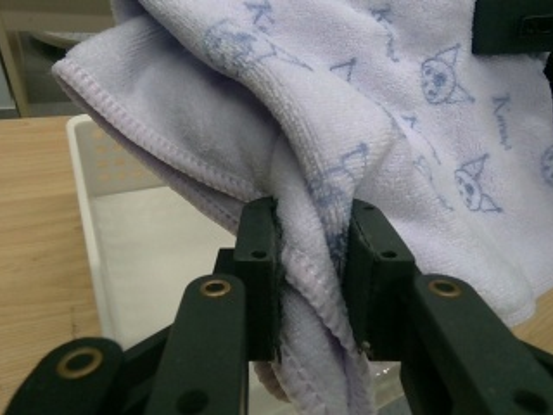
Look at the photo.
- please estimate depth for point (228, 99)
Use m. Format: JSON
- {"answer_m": 0.109}
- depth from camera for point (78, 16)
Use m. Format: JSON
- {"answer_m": 1.158}
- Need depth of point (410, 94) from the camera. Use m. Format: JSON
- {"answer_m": 0.164}
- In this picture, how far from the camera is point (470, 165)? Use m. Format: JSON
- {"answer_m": 0.174}
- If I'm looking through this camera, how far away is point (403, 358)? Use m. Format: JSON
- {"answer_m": 0.079}
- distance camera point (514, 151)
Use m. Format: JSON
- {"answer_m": 0.185}
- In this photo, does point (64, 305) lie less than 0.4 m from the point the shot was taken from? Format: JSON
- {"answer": true}
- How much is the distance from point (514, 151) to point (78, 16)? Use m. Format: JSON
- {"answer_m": 1.349}
